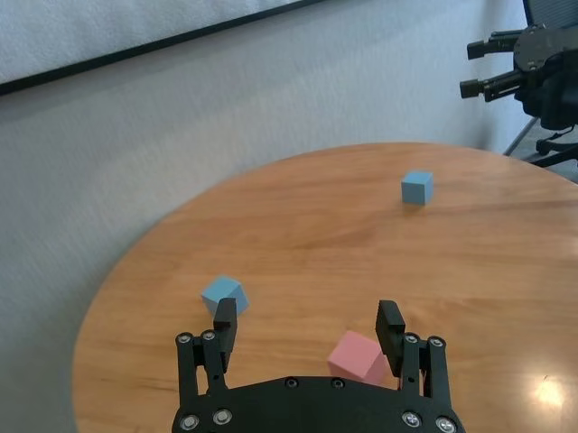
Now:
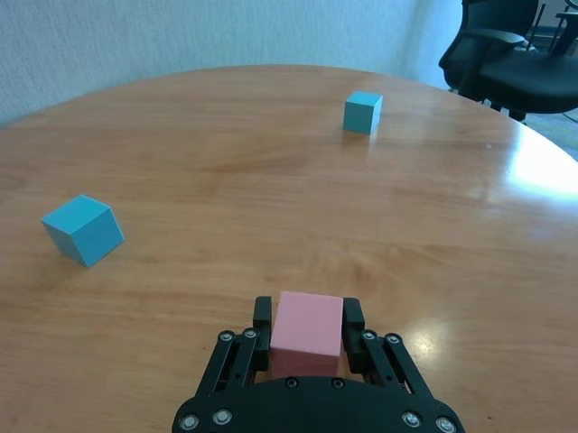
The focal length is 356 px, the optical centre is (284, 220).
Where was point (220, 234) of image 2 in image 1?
[312, 296]
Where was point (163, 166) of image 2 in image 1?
[267, 246]
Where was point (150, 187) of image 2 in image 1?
[260, 263]
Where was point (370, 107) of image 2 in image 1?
[422, 185]
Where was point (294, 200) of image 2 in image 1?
[365, 267]
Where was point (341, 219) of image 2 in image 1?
[401, 281]
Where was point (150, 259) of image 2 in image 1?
[266, 316]
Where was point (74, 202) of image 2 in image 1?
[217, 280]
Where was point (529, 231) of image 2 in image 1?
[561, 283]
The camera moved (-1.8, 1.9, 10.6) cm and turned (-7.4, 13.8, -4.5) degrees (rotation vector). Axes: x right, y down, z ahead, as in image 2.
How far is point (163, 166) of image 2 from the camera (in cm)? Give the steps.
In image 1: (267, 246)
Lens distortion: small
Without the rotation = (267, 246) rotated by (7.4, -13.8, 4.5) degrees = (178, 195)
Disparity in y = 195 - 166 = 29 px
Pixels from centre = 195 - 220 = -25 px
Depth = (focal length · move down - pixels from centre · move ahead) / disparity = (356 · 1.9 - (-25) · 10.6) / 29 = (676.4 - (-265)) / 29 = 941.4 / 29 = 32.5 cm
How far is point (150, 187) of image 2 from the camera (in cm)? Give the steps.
In image 1: (260, 263)
Lens distortion: small
Without the rotation = (260, 263) rotated by (7.4, -13.8, 4.5) degrees = (169, 212)
Disparity in y = 212 - 187 = 25 px
Pixels from centre = 212 - 220 = -8 px
Depth = (focal length · move down - pixels from centre · move ahead) / disparity = (356 · 1.9 - (-8) · 10.6) / 25 = (676.4 - (-84.8)) / 25 = 761.2 / 25 = 30.4 cm
